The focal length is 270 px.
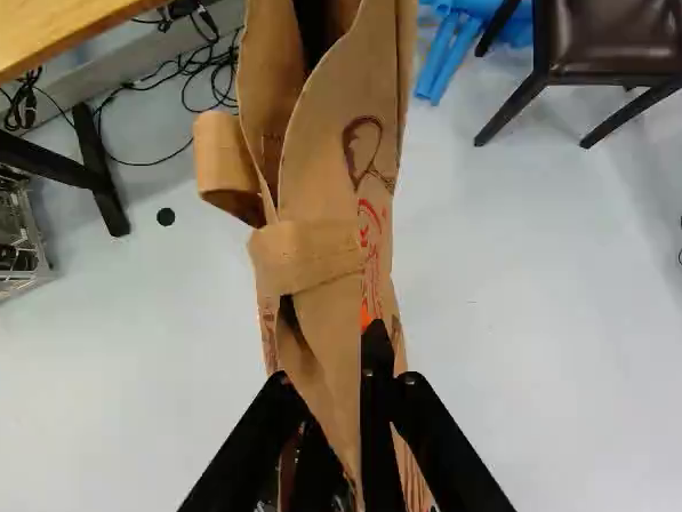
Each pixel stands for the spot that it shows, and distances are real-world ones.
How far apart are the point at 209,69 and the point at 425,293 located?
129.4 centimetres

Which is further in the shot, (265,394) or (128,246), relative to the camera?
(128,246)

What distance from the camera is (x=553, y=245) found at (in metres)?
1.029

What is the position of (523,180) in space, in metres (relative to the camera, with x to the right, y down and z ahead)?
(0.722, -0.299, 1.058)

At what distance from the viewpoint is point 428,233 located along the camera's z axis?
3.492ft

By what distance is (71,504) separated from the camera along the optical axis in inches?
41.17

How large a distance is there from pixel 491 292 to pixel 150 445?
146.0 cm

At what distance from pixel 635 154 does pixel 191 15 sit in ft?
5.956

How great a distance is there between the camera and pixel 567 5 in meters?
0.666

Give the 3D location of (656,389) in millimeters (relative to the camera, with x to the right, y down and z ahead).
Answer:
(1217, 513, 955)

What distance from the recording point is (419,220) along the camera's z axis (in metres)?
1.071

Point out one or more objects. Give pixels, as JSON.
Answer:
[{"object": "bag", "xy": [328, 194]}]

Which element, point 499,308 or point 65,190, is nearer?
point 499,308

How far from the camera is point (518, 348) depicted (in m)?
1.005

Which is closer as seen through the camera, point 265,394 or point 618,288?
point 265,394

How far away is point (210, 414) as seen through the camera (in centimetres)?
105.6

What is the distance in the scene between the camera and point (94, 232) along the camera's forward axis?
1153mm

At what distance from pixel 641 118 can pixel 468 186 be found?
78.0cm
